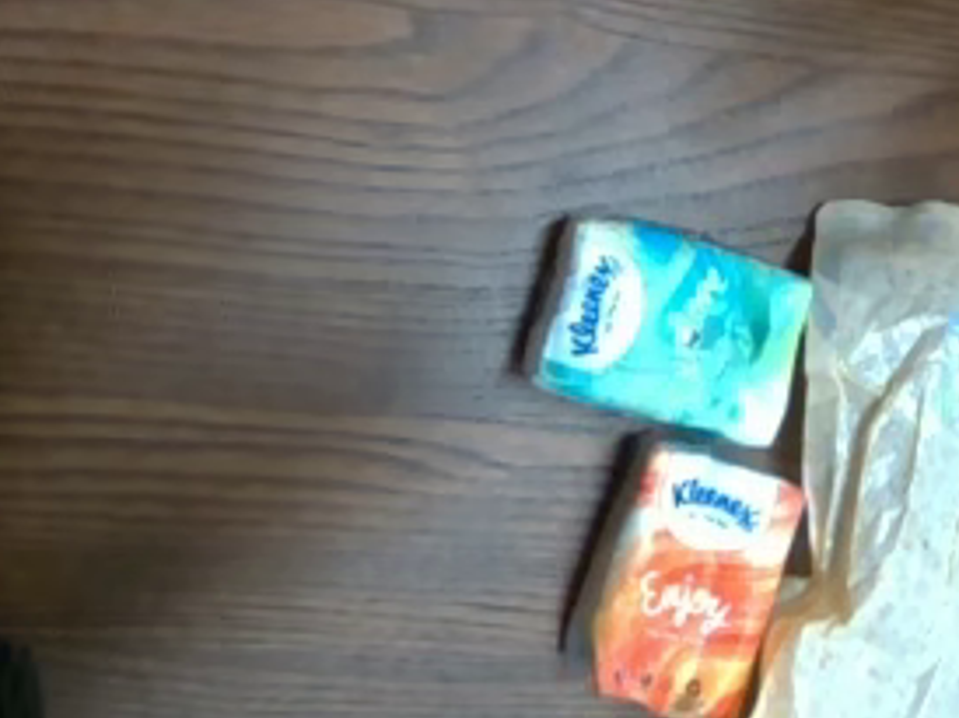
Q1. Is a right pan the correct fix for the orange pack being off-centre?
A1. Yes

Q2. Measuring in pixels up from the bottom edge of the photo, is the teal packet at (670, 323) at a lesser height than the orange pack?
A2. No

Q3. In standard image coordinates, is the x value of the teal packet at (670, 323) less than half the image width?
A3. No

